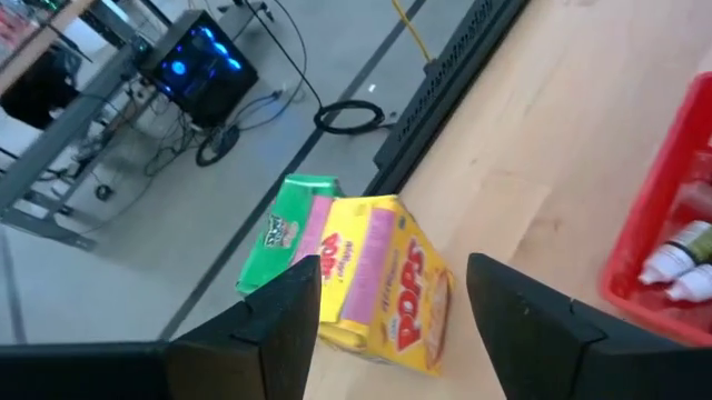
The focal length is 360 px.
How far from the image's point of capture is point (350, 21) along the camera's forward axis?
2.187 metres

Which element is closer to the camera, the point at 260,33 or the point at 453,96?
the point at 453,96

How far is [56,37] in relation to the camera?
5.831 ft

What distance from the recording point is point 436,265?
230 mm

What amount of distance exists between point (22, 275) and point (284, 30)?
2.481 m

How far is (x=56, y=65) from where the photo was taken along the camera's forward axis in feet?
7.393

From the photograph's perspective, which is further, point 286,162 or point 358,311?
point 286,162

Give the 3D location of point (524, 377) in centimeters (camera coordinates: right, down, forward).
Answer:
(3.5, 3.7, 7.5)

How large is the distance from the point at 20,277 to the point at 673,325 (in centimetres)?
341.5

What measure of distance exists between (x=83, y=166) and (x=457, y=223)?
2727 mm

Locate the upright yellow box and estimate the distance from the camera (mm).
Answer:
(383,282), 167 mm

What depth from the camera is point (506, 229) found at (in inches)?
10.56

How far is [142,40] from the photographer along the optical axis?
6.661ft

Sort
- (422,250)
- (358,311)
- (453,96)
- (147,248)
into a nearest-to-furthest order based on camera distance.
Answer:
(358,311), (422,250), (453,96), (147,248)

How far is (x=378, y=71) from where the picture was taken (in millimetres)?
1818

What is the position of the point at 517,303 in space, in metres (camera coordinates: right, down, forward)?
(0.034, 0.022, 0.077)

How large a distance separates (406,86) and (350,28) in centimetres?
74.5

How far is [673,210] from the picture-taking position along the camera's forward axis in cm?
22.1
